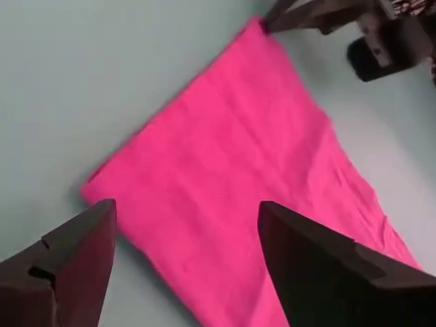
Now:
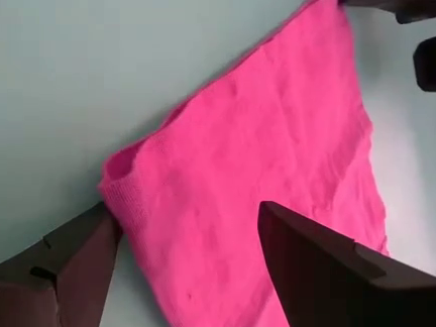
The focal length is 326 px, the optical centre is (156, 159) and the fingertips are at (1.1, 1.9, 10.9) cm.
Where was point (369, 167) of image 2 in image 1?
[344, 154]
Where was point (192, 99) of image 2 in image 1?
[149, 121]
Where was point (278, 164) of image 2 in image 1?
[244, 160]
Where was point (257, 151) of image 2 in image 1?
[221, 152]
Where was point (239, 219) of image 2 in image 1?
[218, 207]
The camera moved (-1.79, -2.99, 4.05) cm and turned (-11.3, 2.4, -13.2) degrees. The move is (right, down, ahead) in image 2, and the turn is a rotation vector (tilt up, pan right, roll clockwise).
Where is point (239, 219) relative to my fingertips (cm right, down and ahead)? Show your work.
Same point in image 1: (218, 207)
Lens distortion: small
Corrected for the turn = (218, 207) rotated by (11.3, -2.4, 13.2) degrees = (198, 154)
Shift in y = 154 − 219 = -65 px
Pixels from centre = 154 − 159 = -5 px
Depth = (focal length × move down − pixels from centre × move ahead) ÷ shift = (326 × (-2.99) − (-5) × 4.05) ÷ (-65) = (-974.74 − (-20.25)) ÷ (-65) = -954.49 ÷ (-65) = 14.7 cm
Right of the camera = (x − centre x) × depth ÷ focal length = (239 − 156) × 14.7 ÷ 326 = 3.7 cm
Down from the camera = (y − centre y) × depth ÷ focal length = (219 − 159) × 14.7 ÷ 326 = 2.7 cm
From the fingertips = (right, down, depth) − fingertips = (3.7, 2.7, 14.7) − (1.1, 1.9, 10.9) = (2.6, 0.8, 3.8) cm
Between the fingers? no
